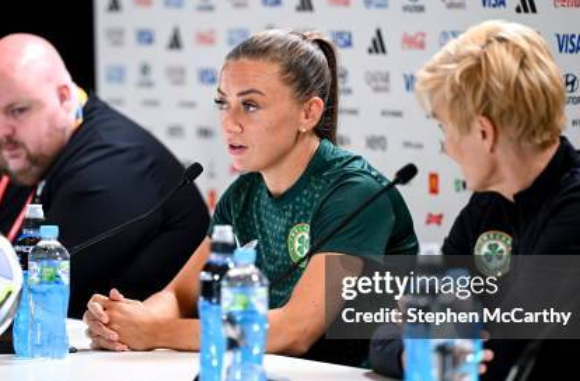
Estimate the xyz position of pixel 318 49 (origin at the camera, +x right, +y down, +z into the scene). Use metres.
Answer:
(0.07, -0.34, 6.45)

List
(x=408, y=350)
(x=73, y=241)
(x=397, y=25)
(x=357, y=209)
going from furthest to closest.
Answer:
(x=397, y=25)
(x=73, y=241)
(x=357, y=209)
(x=408, y=350)

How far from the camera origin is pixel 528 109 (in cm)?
494

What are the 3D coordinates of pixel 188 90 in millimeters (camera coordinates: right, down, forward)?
(-396, -391, 10482)

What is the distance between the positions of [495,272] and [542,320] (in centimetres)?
54

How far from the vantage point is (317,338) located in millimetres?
5857

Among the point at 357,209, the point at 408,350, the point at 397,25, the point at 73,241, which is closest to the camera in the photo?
the point at 408,350

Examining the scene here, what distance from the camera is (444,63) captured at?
16.4 ft

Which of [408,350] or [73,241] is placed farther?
[73,241]

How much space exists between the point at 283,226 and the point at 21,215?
7.06 ft

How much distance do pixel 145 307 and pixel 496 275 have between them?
0.90 m

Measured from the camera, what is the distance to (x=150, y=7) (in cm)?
1070

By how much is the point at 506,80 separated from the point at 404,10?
4.15 metres

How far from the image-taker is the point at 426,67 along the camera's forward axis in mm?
5056

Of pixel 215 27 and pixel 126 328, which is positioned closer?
pixel 126 328

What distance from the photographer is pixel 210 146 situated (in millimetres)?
10345

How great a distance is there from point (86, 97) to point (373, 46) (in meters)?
1.24

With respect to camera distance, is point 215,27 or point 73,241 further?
point 215,27

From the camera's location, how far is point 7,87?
26.2ft

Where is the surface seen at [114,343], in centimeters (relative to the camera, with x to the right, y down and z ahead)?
(-38, 33, 579)

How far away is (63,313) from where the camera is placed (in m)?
5.67

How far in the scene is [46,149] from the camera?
813 centimetres

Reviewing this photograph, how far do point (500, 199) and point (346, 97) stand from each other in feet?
13.2
